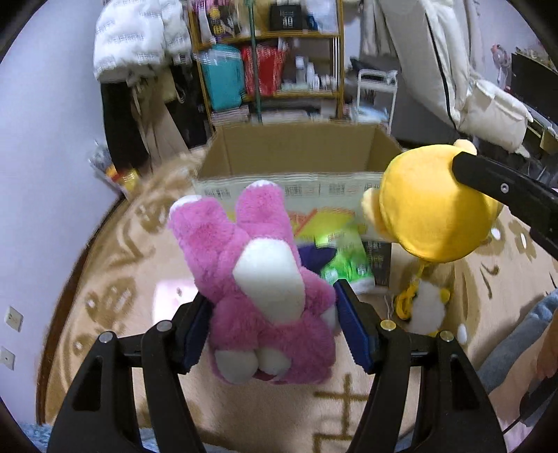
A string stretched from the green package at pixel (345,258) to the cardboard box at pixel (296,157) would measure 0.188 metres.
A string stretched from the pink plush bear at pixel (262,286) to the rug at pixel (122,279) would measure 0.296 metres.
A string stretched from pixel (148,159) to pixel (393,140) would measure 1.078 metres.
A string stretched from pixel (372,154) to pixel (405,111) would measure 1.275 metres.
A string stretched from pixel (413,191) to pixel (278,169) would measure 0.256 metres.
The range from the camera to the green package at pixel (345,258) is 0.211 metres.
Relative to the camera, the rug at pixel (122,279) sits at a depth of 0.266 metres.
In camera coordinates, the cardboard box at pixel (296,157) has a depth of 0.328 metres.
